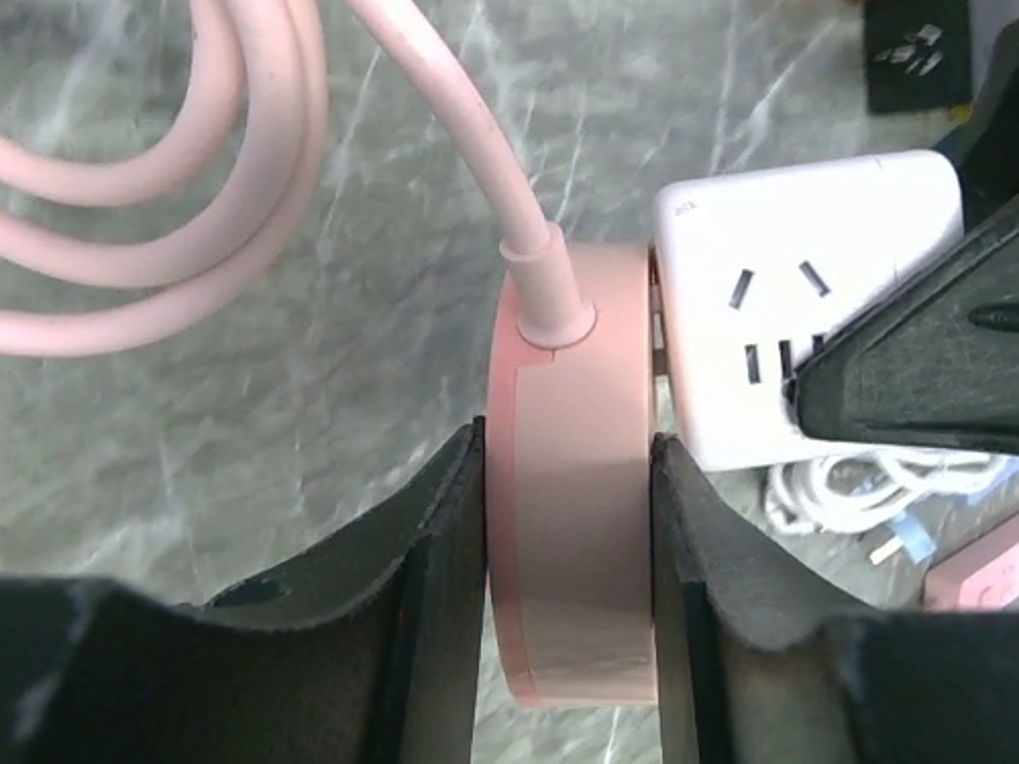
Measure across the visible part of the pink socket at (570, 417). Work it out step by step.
Physical size: about 8.6 cm
Opposite edges: (570, 247), (570, 703)
Apparent size = 703 - 247 = 456 px
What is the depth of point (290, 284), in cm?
23.8
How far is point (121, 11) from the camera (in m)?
0.202
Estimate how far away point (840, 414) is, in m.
0.145
